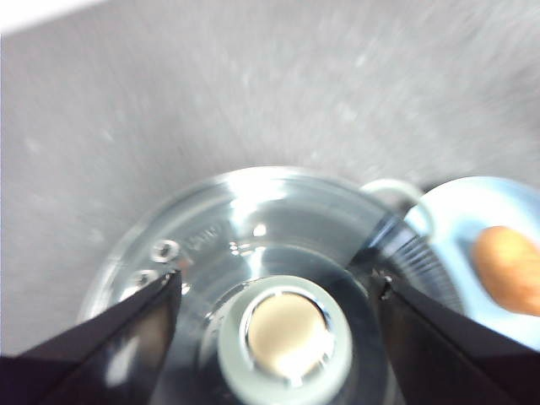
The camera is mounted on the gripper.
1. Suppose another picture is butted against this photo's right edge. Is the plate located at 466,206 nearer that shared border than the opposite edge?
yes
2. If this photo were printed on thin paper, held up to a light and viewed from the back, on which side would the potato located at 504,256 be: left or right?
left
